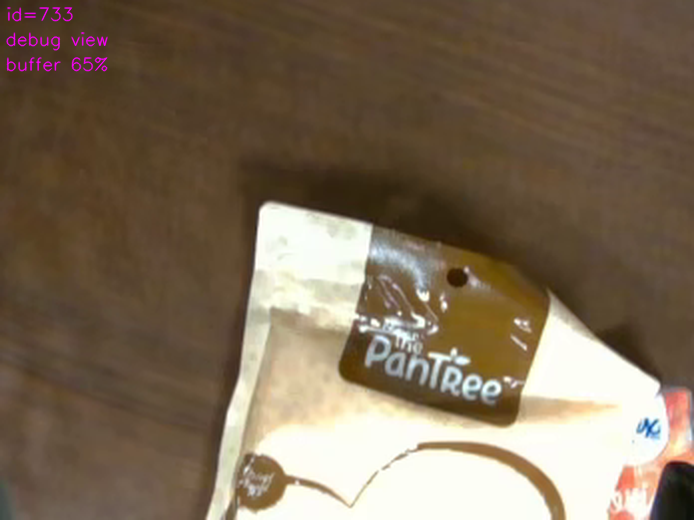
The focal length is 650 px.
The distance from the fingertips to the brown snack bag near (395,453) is sixteen centimetres.
